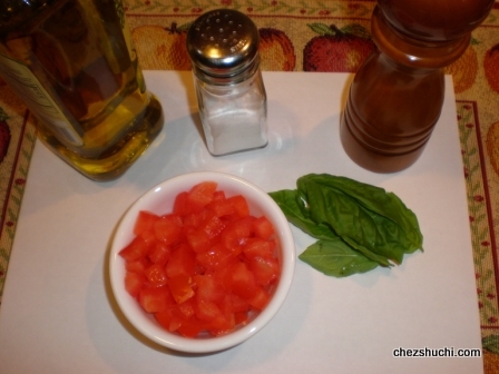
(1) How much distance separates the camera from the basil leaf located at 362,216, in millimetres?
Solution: From the lens, the basil leaf located at 362,216 is about 428 millimetres away.
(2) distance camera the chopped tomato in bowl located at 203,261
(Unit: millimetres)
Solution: Along the camera's viewing axis, the chopped tomato in bowl located at 203,261 is 400 millimetres out.
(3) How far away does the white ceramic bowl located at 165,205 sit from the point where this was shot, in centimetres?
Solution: The white ceramic bowl located at 165,205 sits 42.6 centimetres from the camera.
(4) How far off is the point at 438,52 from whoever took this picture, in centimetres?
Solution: The camera sees the point at 438,52 at a depth of 35.9 centimetres.
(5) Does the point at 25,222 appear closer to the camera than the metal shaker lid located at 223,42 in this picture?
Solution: Nope.
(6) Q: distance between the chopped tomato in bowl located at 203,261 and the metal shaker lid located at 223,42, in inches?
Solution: distance from the chopped tomato in bowl located at 203,261 to the metal shaker lid located at 223,42 is roughly 4.4 inches
